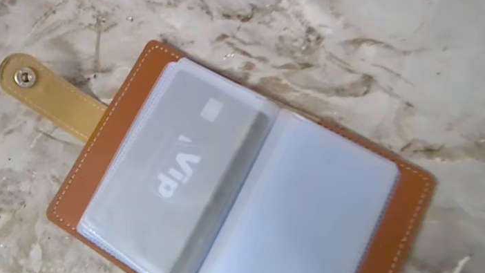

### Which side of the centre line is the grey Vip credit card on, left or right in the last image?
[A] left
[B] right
[A] left

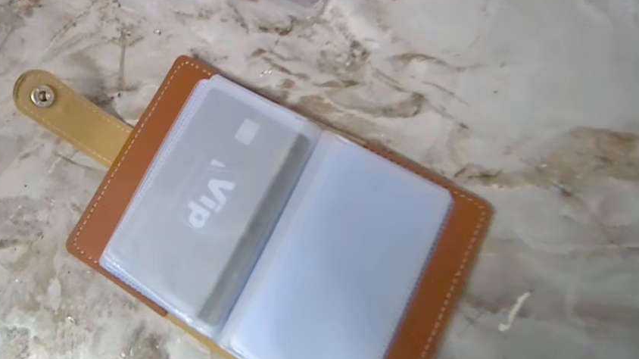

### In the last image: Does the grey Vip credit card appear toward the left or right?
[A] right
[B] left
[B] left

